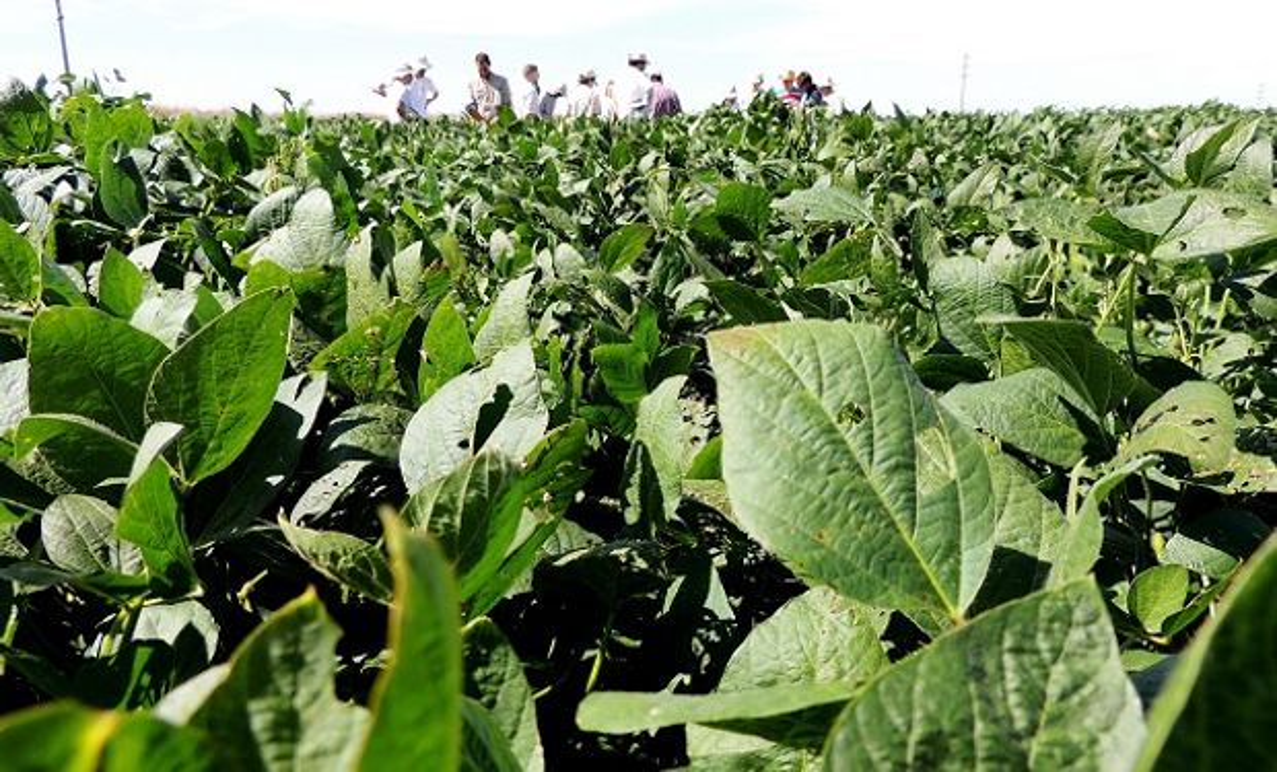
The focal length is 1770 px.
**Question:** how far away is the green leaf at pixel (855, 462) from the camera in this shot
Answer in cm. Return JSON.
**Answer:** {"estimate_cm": 50.3}

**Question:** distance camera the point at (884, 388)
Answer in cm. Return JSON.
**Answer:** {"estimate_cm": 50.8}

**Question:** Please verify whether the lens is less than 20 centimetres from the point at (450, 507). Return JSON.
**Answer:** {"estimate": false}

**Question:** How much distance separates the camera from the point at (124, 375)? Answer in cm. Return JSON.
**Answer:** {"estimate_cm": 65.6}

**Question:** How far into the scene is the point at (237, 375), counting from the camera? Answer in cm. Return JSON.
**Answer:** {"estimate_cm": 62.0}

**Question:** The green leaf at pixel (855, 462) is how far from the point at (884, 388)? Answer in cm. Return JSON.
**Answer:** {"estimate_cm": 2.3}

